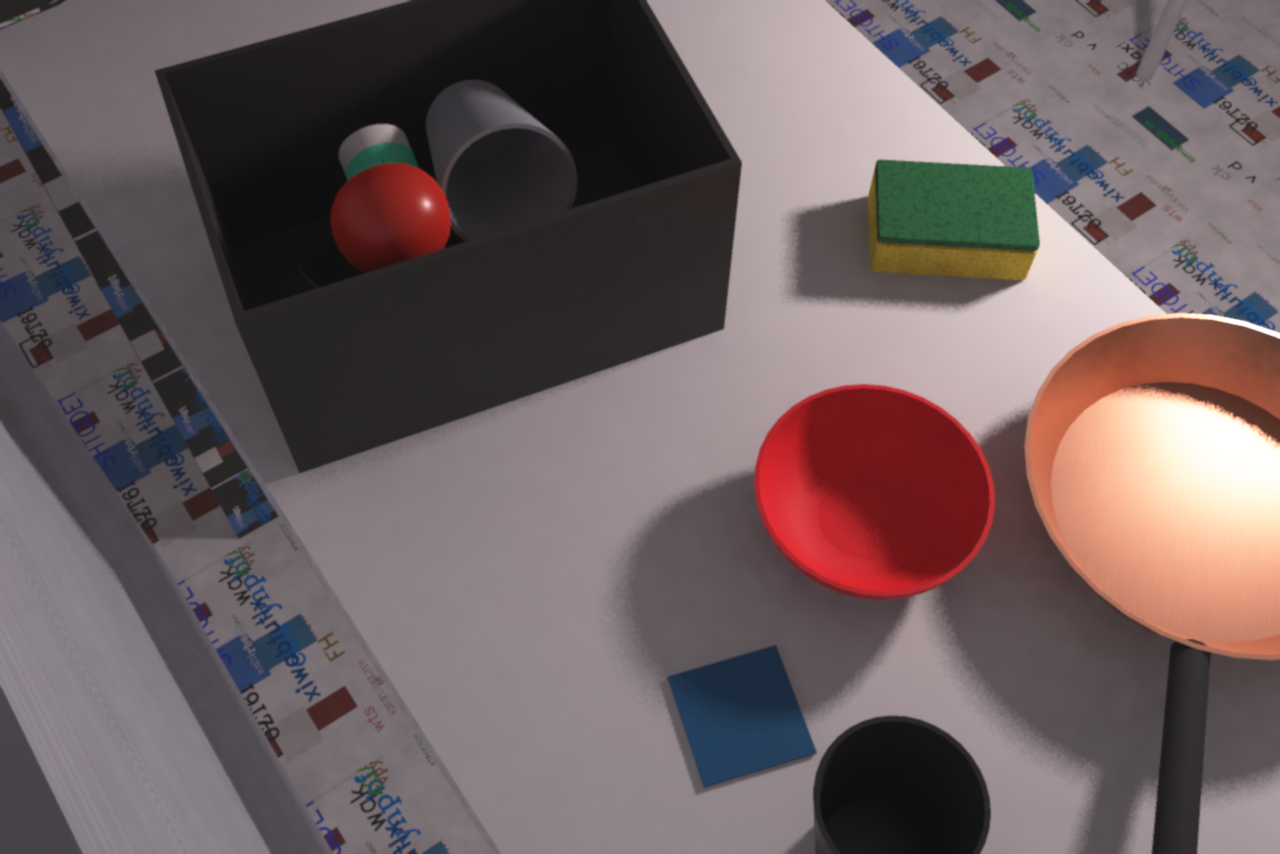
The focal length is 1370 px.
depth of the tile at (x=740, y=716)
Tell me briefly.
That's 0.800 m.
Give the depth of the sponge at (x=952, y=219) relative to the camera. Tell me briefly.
Looks like 0.943 m.
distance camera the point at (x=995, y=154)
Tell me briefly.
2.194 m from the camera.
